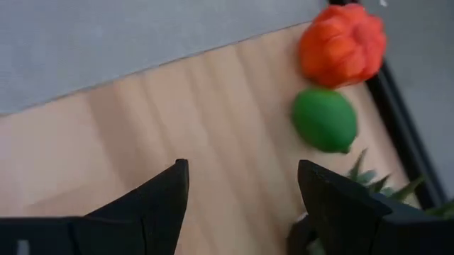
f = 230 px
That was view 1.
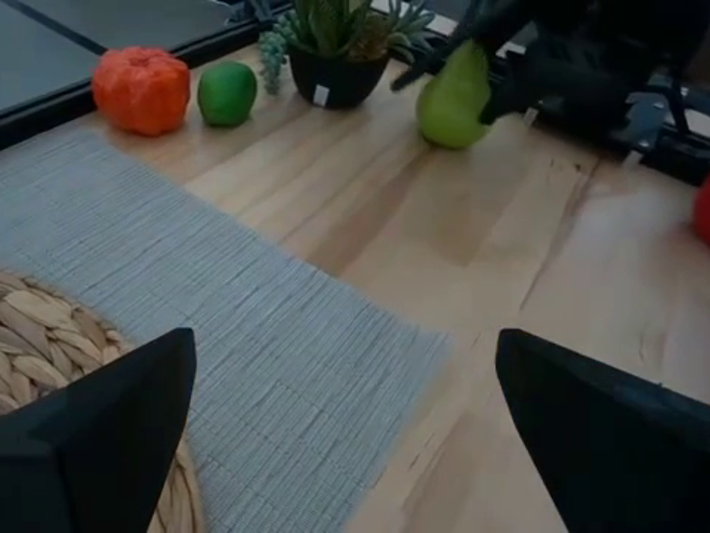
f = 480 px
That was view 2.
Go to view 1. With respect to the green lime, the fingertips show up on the left side of the frame.
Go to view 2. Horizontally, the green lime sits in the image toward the left.
